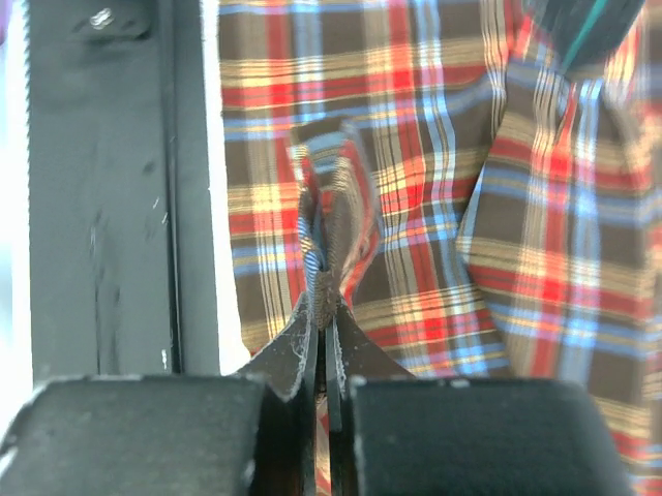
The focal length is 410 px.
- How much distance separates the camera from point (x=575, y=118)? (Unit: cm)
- 36.7 cm.
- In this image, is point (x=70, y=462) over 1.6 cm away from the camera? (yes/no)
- Yes.
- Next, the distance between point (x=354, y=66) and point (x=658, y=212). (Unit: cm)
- 30.6 cm.
